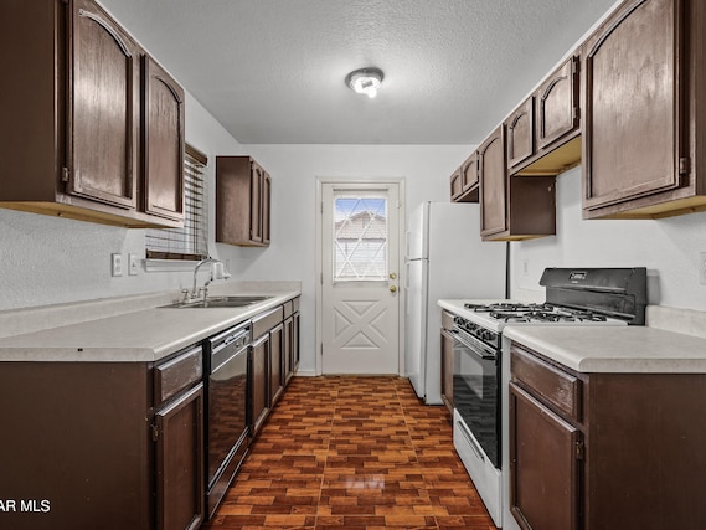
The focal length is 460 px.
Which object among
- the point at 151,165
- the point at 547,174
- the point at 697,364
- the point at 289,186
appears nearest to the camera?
the point at 697,364

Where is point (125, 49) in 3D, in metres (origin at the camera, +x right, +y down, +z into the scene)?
(-0.88, -0.84, 1.80)

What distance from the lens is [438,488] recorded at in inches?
89.7

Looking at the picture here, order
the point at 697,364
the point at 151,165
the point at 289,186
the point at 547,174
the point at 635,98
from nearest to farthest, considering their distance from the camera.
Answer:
the point at 697,364
the point at 635,98
the point at 151,165
the point at 547,174
the point at 289,186

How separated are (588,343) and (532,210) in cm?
156

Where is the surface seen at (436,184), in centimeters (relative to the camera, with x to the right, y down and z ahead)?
(84, -81, 460)

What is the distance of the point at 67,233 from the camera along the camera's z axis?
195 cm

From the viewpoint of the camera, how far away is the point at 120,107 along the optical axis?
1780 millimetres

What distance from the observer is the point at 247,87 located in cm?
317

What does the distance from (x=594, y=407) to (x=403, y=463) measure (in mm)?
1519

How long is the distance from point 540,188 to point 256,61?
193cm

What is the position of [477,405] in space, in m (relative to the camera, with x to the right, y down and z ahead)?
(0.61, 0.69, 2.26)

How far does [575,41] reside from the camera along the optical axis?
2456 millimetres

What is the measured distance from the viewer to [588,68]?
183 centimetres

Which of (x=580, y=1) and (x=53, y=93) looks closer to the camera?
(x=53, y=93)

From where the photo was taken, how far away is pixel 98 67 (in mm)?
1618

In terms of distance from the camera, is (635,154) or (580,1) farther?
(580,1)

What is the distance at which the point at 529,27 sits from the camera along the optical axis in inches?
91.8

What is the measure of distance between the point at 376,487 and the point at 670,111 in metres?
2.01

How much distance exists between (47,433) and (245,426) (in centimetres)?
124

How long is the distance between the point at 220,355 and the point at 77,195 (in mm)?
869

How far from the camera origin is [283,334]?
3.72 m

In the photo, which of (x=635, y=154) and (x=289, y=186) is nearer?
(x=635, y=154)
